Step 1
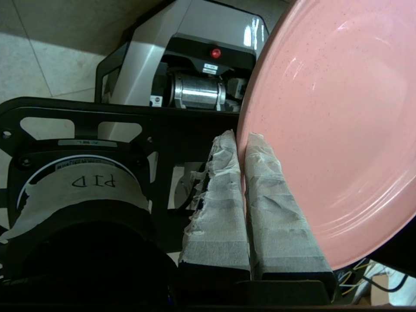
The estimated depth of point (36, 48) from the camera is eighty-four centimetres.
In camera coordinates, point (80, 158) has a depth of twenty centimetres.
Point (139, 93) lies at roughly seventy-six centimetres from the camera.
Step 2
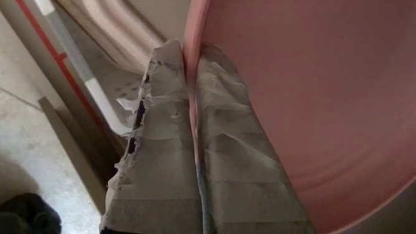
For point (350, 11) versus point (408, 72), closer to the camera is point (350, 11).
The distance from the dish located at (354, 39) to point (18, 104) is sixty-two centimetres.
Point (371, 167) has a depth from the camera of twenty-two centimetres.
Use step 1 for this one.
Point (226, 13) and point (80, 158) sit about sixty-eight centimetres from each other.
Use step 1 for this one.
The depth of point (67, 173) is nineteen centimetres.
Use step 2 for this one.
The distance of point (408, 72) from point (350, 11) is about six centimetres.
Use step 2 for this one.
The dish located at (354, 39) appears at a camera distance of twenty-one centimetres.
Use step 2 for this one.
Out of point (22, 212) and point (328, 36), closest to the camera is point (328, 36).
